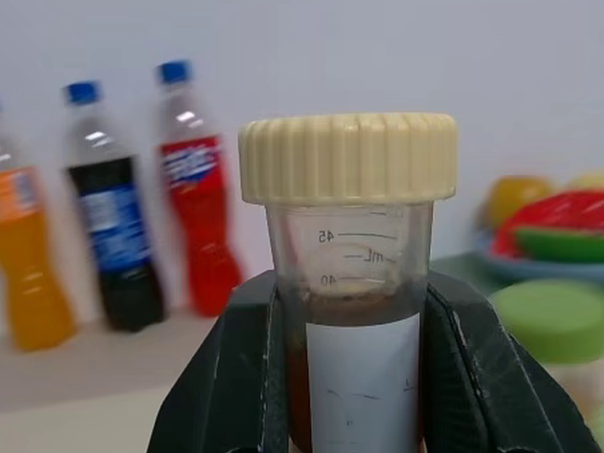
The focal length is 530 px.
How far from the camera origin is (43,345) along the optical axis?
51.5 cm

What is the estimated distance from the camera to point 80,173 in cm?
49.1

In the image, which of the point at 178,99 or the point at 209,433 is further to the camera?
the point at 178,99

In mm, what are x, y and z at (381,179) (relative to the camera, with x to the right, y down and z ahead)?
(11, -6, 72)

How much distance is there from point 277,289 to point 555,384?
43 millimetres

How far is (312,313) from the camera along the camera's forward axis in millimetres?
80

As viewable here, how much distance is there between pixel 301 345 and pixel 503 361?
0.097 feet

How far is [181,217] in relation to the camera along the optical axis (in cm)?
51.8

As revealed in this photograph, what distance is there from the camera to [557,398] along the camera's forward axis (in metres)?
0.064

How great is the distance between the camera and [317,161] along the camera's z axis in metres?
0.073

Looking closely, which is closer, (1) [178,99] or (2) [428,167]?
(2) [428,167]

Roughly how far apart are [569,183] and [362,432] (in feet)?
1.756

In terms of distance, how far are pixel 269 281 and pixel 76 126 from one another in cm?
47.3

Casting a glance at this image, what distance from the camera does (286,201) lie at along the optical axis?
76 millimetres

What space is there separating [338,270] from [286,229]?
0.033 ft

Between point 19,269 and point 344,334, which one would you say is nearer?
point 344,334

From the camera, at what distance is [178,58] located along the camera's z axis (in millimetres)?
517

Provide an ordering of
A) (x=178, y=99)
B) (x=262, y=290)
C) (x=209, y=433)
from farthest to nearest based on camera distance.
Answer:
(x=178, y=99) → (x=262, y=290) → (x=209, y=433)

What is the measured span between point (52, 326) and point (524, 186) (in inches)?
19.33

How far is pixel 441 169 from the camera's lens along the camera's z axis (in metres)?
0.076

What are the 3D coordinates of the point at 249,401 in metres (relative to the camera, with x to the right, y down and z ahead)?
(-0.006, 0.021, 0.063)

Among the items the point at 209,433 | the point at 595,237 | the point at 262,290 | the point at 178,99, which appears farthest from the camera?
the point at 178,99

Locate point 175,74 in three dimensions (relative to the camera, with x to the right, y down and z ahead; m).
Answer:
(-0.117, -0.142, 0.495)
